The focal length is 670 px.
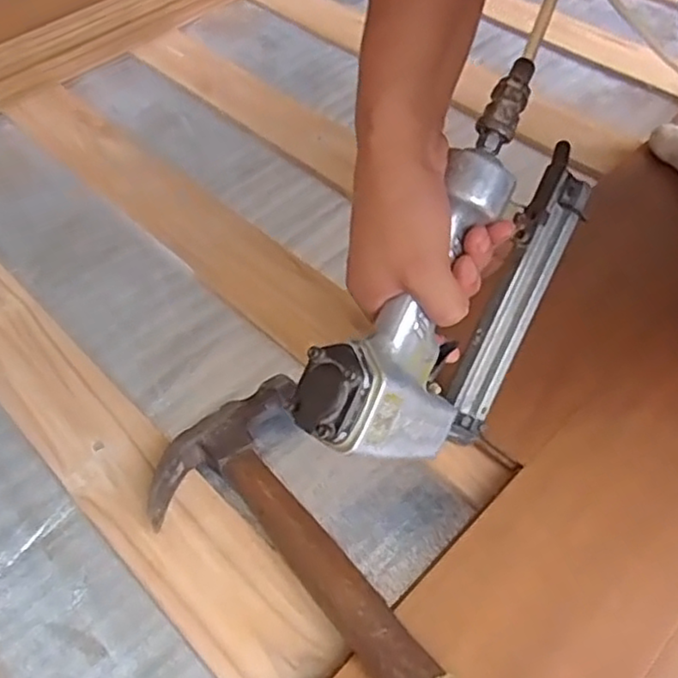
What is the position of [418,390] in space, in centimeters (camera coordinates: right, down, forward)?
(4.8, 3.2, 40.8)

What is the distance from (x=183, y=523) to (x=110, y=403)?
12.5 centimetres

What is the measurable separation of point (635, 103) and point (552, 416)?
484 millimetres

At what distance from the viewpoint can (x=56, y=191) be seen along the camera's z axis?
27.73 inches

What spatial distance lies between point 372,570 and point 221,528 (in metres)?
0.110

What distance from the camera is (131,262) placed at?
2.142ft

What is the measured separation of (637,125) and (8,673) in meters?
0.799

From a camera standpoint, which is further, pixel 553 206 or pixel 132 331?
pixel 132 331

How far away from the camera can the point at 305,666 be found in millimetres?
419

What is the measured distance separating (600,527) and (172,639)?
0.296 meters

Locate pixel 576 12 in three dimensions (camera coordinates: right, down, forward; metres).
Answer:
(0.336, -0.462, 0.947)

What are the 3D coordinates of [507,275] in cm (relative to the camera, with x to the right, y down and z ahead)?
(11.7, -4.4, 46.6)

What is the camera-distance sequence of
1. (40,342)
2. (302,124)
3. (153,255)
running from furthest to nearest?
(302,124), (153,255), (40,342)

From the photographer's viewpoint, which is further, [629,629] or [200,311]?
[200,311]

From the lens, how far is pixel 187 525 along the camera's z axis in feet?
1.562

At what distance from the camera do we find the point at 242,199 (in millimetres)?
716

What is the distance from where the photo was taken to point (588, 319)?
0.577 m

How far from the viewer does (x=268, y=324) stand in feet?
1.974

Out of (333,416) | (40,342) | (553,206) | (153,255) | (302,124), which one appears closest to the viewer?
(333,416)

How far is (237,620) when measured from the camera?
1.434 feet

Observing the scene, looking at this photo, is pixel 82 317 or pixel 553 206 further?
pixel 82 317

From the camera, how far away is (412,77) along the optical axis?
34.7 cm

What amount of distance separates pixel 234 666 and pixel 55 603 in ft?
0.431
